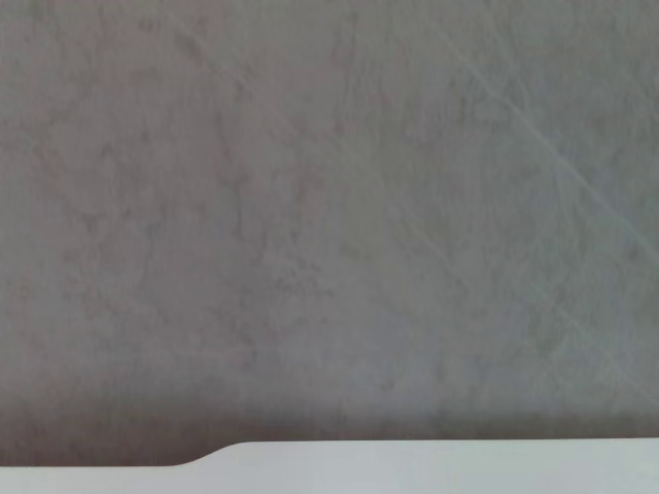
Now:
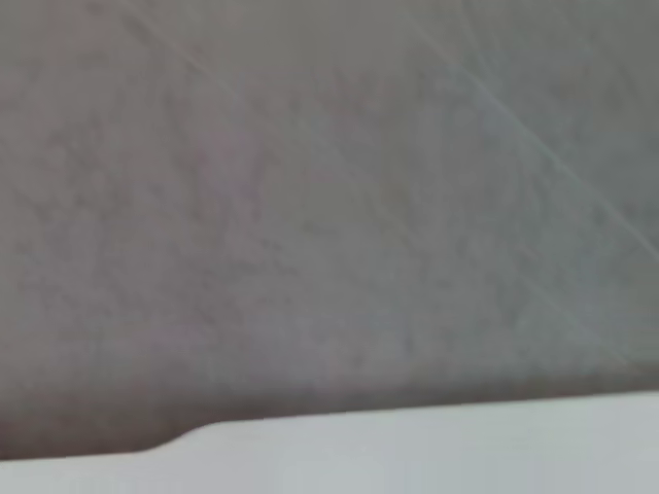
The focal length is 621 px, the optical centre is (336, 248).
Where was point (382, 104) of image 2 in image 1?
[425, 131]
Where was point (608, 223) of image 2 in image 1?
[644, 260]
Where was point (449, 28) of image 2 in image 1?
[495, 60]
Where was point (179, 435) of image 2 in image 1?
[203, 450]
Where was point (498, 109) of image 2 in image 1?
[540, 141]
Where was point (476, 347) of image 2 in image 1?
[505, 378]
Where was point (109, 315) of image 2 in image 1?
[143, 326]
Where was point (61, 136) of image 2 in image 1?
[111, 148]
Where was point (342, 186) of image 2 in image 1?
[380, 210]
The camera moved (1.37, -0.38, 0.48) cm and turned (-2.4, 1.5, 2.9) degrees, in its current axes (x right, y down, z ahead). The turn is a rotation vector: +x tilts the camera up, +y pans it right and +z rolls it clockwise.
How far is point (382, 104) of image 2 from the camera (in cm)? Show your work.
Same point in image 1: (425, 131)
Lens distortion: small
Corrected for the turn = (425, 131) rotated by (2.4, -1.5, -2.9) degrees = (402, 100)
Parallax in x = 402 - 382 = 20 px
Pixels from centre = 402 - 336 = 66 px
Depth = (focal length * move right - pixels from centre * move ahead) / parallax = (621 * 1.37 - 66 * 0.48) / 20 = (850.77 - 31.68) / 20 = 819.09 / 20 = 41.0 cm
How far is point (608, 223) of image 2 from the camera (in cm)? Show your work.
Same point in image 1: (644, 260)
Lens distortion: small
Corrected for the turn = (644, 260) rotated by (2.4, -1.5, -2.9) degrees = (624, 219)
Parallax in x = 624 - 608 = 16 px
Pixels from centre = 624 - 336 = 288 px
Depth = (focal length * move right - pixels from centre * move ahead) / parallax = (621 * 1.37 - 288 * 0.48) / 16 = (850.77 - 138.24) / 16 = 712.53 / 16 = 44.5 cm
